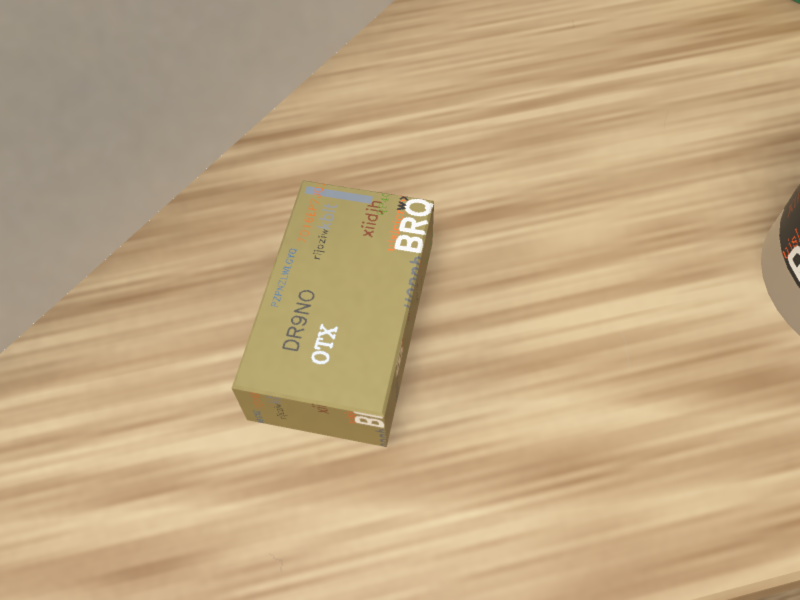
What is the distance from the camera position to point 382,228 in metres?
0.234

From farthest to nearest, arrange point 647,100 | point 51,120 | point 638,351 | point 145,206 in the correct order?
1. point 647,100
2. point 145,206
3. point 638,351
4. point 51,120

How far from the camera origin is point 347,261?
0.749 ft

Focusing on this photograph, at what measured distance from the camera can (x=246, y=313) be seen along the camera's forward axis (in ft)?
0.814

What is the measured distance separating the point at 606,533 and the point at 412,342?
7.8cm

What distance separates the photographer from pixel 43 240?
0.232m

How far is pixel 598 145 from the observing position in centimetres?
28.1

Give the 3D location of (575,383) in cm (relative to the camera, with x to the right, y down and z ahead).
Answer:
(5.2, 2.5, 23.4)

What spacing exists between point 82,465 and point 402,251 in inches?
4.32

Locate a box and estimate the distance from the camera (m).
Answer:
[338, 314], 0.220 m

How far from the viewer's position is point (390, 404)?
8.46 inches

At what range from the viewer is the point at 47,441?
0.228 meters

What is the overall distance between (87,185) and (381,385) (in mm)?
108

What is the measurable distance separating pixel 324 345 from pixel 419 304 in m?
0.045

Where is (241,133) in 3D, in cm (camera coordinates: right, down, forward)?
(-5.7, -6.0, 28.4)

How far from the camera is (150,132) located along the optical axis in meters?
0.245

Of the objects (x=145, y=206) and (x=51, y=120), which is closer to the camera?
(x=51, y=120)

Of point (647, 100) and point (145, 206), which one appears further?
point (647, 100)
